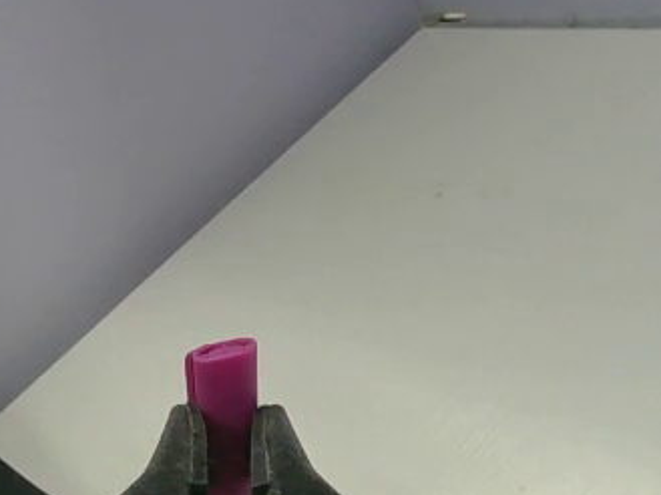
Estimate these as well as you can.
the spot at <248, 75> camera depth ... 82.1 cm.
camera-to-spot at <286, 69> distance ... 84.5 cm.
the spot at <563, 174> camera range ... 58.9 cm.
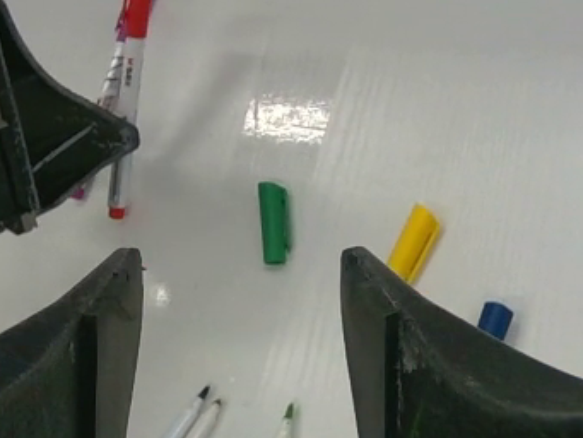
the spot at <4, 7> camera depth ... 25.3 cm.
camera-to-spot at <164, 313> distance ... 35.4 cm.
the spot at <561, 57> camera range ... 31.4 cm.
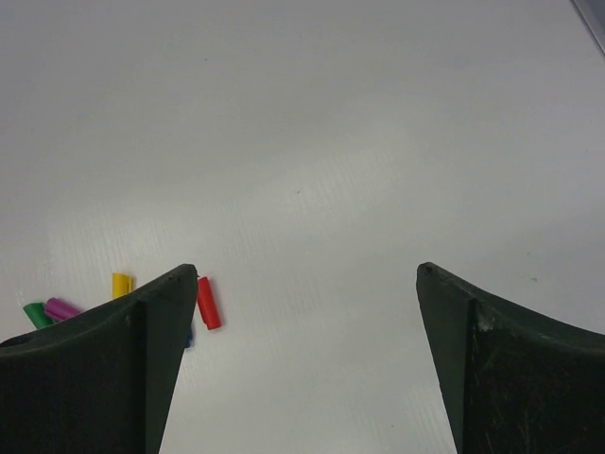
the spot at <503, 323> camera depth ... 8.5 cm.
camera-to-spot at <267, 363> distance ... 29.0 cm.
the spot at <12, 288> camera range ... 32.0 cm.
